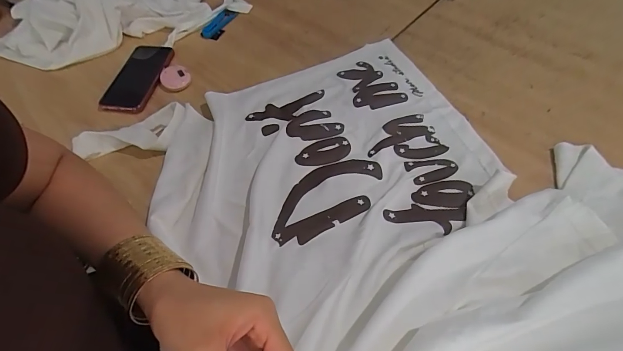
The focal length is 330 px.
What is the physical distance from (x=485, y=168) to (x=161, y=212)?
0.45 meters

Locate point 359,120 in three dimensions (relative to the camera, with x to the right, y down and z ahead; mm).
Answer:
(77, -89, 533)

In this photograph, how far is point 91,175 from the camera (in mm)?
329

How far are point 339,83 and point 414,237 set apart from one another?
300mm

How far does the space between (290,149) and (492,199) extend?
0.933 feet

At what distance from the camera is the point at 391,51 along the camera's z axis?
614 millimetres

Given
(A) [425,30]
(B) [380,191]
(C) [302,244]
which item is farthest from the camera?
(A) [425,30]

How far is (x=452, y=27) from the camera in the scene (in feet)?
2.08

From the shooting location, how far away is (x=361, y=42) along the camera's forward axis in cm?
64.8

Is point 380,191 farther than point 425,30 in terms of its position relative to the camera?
No

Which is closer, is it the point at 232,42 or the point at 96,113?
the point at 96,113

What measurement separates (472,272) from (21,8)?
3.134ft

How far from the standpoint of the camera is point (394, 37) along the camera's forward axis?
2.114 ft

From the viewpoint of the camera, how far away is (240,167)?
1.603 feet

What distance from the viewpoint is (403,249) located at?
1.277 ft

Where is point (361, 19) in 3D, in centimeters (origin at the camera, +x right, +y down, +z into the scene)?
(10.3, -32.2, 68.5)

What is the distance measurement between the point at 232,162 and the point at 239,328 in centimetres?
30.7

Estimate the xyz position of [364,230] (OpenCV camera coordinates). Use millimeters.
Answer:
(65, 67, 406)

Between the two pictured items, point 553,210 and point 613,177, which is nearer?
point 553,210

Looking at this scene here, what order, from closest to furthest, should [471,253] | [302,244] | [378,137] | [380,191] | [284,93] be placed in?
1. [471,253]
2. [302,244]
3. [380,191]
4. [378,137]
5. [284,93]

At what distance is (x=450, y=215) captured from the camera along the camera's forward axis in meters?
0.42

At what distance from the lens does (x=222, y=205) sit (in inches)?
18.14

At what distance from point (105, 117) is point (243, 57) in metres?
0.27
